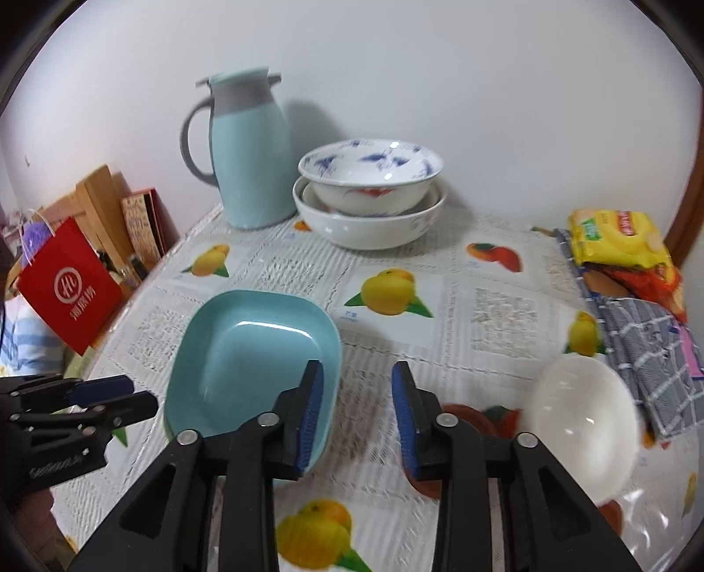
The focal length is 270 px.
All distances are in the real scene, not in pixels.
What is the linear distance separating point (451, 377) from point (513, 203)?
13.53 inches

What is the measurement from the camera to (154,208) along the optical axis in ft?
1.79

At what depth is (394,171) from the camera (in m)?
0.37

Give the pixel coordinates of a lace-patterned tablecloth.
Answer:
(502,317)

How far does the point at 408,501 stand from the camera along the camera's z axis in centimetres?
15.5

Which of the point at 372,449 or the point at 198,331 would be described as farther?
the point at 198,331

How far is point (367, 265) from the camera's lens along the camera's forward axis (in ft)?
1.03

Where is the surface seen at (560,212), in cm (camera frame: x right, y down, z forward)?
(36.5, -15.7, 36.7)

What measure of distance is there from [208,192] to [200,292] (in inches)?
13.84

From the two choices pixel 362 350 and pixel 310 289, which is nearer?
pixel 362 350

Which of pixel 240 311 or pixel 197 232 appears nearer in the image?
pixel 240 311

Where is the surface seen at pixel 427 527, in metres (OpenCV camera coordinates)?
(0.050, 0.164, 0.139)

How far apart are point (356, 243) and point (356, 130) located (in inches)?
8.66

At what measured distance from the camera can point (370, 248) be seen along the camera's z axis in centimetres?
30.4

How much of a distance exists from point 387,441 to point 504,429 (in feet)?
0.33

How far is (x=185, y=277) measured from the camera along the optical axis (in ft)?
1.02

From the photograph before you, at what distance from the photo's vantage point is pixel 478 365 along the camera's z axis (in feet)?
0.74

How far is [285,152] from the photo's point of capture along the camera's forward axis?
337 mm
